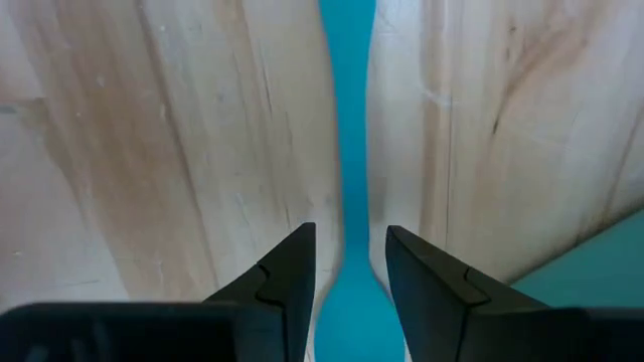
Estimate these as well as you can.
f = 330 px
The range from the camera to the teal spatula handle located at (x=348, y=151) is 11 centimetres.
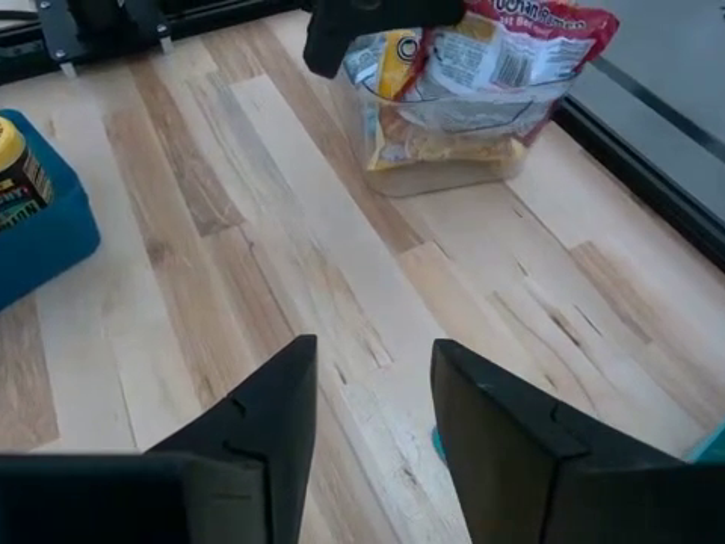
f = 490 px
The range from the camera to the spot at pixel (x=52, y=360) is 33 centimetres.
